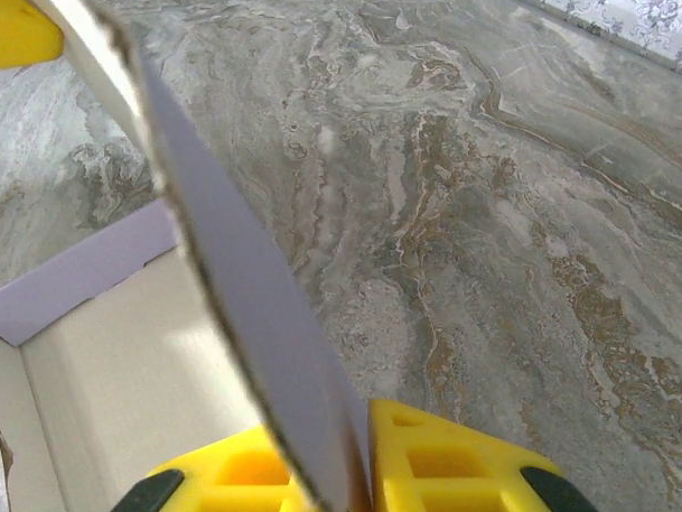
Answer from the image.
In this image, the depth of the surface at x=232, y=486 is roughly 6.0 cm.
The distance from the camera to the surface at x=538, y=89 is 35.5 cm.
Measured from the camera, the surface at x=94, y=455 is 23.1 cm away.
